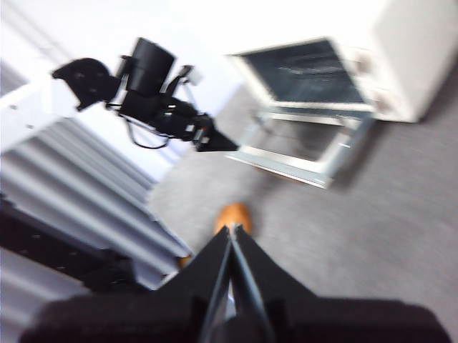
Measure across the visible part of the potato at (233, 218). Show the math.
Physical size ≈ 6.8 cm
Opposite edges: (215, 218), (251, 218)
Size in pixels = 251 − 215 = 36 px
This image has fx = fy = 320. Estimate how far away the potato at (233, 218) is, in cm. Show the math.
Distance from the camera = focal length × physical size ÷ size in pixels = 320 × 6.8 ÷ 36 = 60.4 cm
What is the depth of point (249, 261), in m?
0.097
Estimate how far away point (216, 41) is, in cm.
66.4
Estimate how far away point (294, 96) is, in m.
0.697
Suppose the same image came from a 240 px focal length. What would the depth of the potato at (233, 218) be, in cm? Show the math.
Distance from the camera = focal length × physical size ÷ size in pixels = 240 × 6.8 ÷ 36 = 45.3 cm
